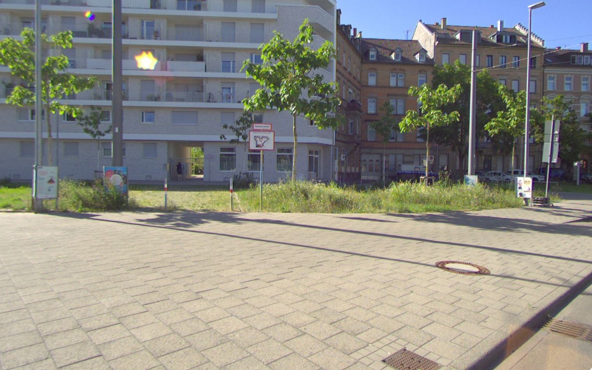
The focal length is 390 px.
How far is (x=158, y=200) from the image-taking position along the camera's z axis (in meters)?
14.1

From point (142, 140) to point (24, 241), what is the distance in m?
32.2

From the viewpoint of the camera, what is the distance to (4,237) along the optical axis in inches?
277

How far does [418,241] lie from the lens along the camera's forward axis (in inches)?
300

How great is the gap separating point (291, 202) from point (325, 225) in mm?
3434

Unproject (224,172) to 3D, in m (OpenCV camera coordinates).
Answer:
(-6.94, -1.22, 37.35)

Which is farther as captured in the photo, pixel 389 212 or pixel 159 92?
pixel 159 92

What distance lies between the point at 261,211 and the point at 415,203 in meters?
6.67

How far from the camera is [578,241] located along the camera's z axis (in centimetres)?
835

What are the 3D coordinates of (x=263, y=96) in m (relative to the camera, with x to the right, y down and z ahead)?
(-1.11, -2.92, 13.18)

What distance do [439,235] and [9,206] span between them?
39.8ft

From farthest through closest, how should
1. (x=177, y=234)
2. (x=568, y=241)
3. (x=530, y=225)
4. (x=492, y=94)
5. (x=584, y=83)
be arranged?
1. (x=584, y=83)
2. (x=492, y=94)
3. (x=530, y=225)
4. (x=568, y=241)
5. (x=177, y=234)

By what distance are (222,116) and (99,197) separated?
26330mm

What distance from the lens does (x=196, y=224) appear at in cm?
871

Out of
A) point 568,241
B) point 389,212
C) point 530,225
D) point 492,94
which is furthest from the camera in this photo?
point 492,94

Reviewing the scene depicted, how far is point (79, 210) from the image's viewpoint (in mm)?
10694

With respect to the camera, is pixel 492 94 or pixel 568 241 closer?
pixel 568 241

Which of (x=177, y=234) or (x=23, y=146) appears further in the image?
(x=23, y=146)

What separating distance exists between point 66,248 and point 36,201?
17.4 feet

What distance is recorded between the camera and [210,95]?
36.4 m

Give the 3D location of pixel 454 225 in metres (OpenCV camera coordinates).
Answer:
(4.05, 0.99, 9.92)

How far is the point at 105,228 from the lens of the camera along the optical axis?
8057mm

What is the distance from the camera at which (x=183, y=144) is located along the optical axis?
43.3 m
